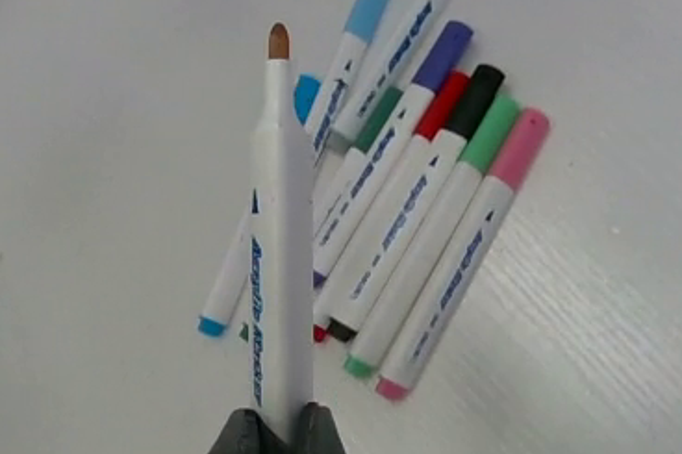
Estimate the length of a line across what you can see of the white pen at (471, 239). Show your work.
Physical size ~ 12.0 cm
Endpoints: (386, 397), (540, 112)
Apparent size = sqrt((540 - 386)**2 + (397 - 112)**2) = 324 px
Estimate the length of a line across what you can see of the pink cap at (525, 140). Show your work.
Physical size ~ 2.8 cm
Endpoints: (502, 181), (541, 113)
Apparent size = sqrt((541 - 502)**2 + (181 - 113)**2) = 78 px
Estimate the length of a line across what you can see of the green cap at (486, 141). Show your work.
Physical size ~ 3.0 cm
Endpoints: (472, 165), (512, 99)
Apparent size = sqrt((512 - 472)**2 + (165 - 99)**2) = 77 px
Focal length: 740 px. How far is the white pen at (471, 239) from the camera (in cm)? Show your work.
Distance = focal length * physical size / apparent size = 740 * 12.0 / 324 = 27.4 cm
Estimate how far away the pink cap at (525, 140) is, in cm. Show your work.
Distance = focal length * physical size / apparent size = 740 * 2.8 / 78 = 26.6 cm
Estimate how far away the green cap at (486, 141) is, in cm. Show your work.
Distance = focal length * physical size / apparent size = 740 * 3.0 / 77 = 28.8 cm
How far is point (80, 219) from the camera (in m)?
0.371
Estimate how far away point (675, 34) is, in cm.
26.0
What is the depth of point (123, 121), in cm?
37.2
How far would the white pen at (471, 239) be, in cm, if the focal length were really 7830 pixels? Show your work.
Distance = focal length * physical size / apparent size = 7830 * 12.0 / 324 = 290.0 cm
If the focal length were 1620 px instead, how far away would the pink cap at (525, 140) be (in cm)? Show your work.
Distance = focal length * physical size / apparent size = 1620 * 2.8 / 78 = 58.2 cm
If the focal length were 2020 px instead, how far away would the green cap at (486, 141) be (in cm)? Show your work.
Distance = focal length * physical size / apparent size = 2020 * 3.0 / 77 = 78.7 cm
